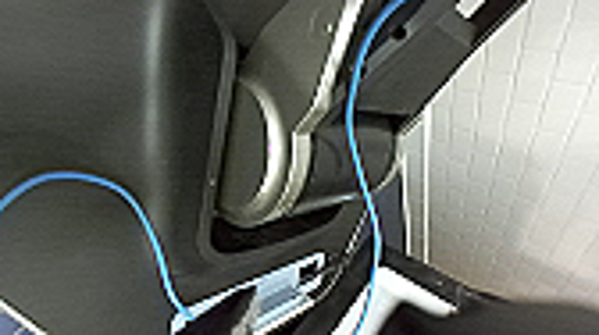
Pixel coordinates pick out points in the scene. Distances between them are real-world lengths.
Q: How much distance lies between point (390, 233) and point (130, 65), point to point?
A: 1666 millimeters.
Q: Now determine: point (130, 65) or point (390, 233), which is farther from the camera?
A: Point (390, 233).
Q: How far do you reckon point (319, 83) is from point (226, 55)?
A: 67 millimeters.
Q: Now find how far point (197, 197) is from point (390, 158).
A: 182 millimeters.
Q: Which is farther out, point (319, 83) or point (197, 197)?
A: Point (197, 197).
